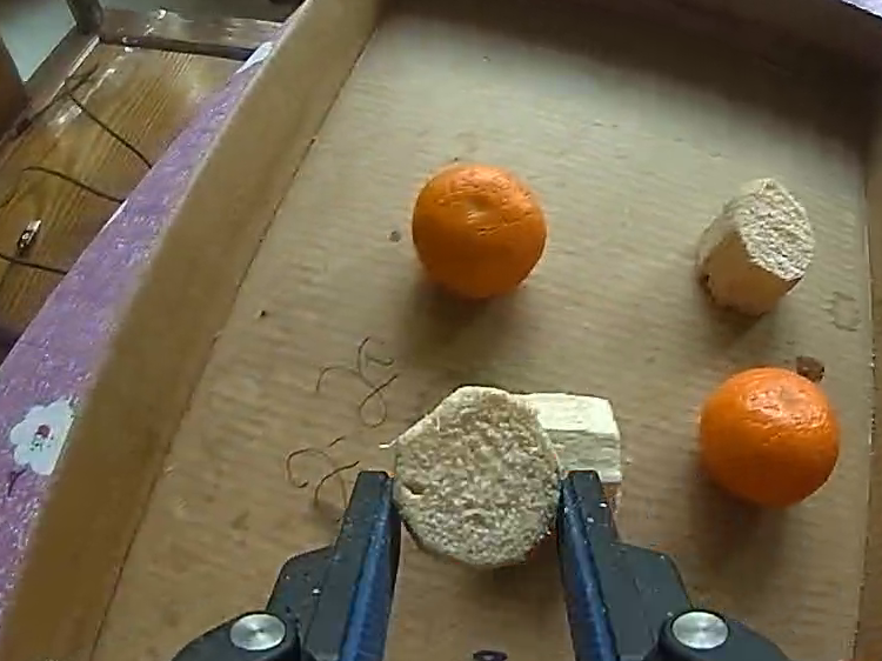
right or left: where does the pale round chunk located at (478, 468) have to go to get to the cardboard tray located at (641, 75)? Answer: right
Is the orange located at (764, 432) to the left or right of the pale round chunk located at (478, 468) in the image? Answer: right
To land on the cardboard tray located at (641, 75), should the pale round chunk located at (478, 468) move up or down on screen? Answer: up
